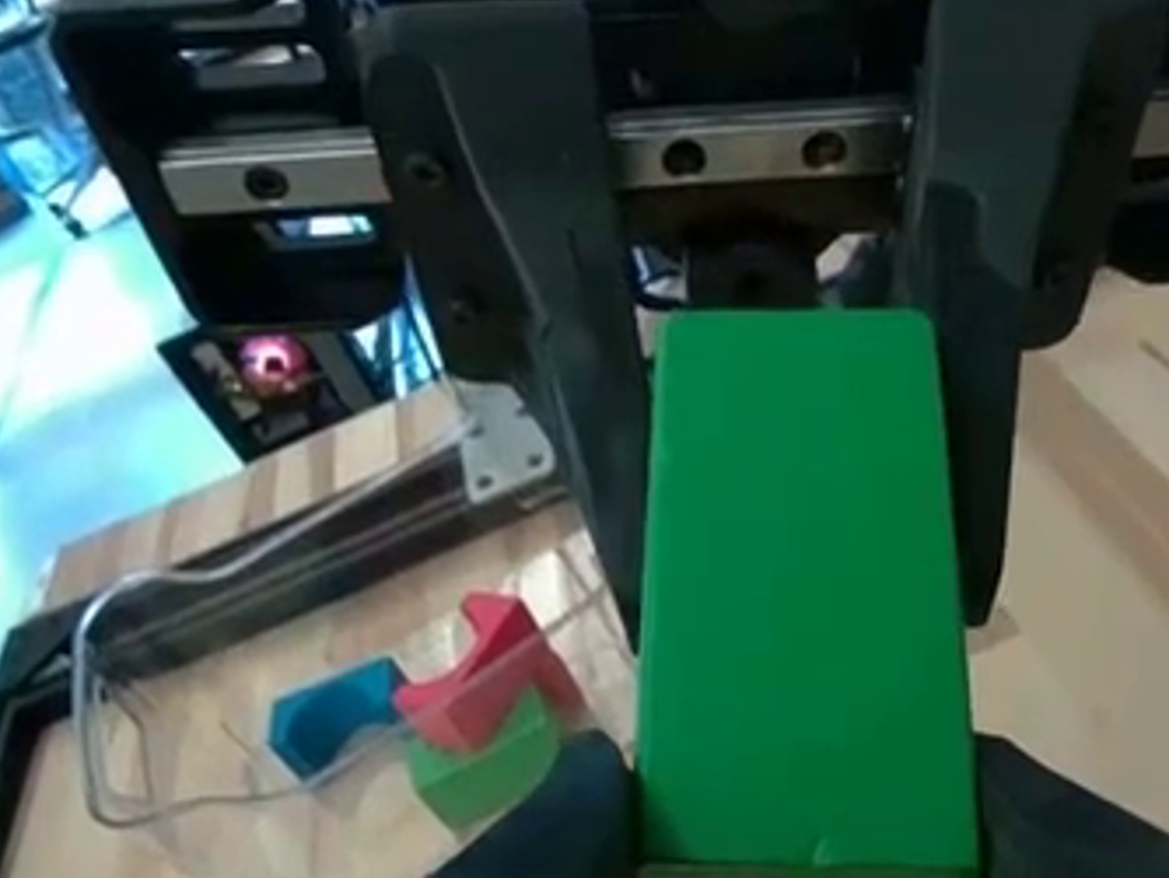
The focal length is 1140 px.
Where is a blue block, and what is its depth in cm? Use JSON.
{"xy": [337, 708], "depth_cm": 52.9}
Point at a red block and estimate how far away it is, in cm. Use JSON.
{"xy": [453, 708], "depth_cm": 44.1}
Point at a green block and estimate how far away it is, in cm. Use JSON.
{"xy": [803, 683], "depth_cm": 10.1}
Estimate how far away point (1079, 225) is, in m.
0.15
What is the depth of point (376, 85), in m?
0.14
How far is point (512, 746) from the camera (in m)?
0.46
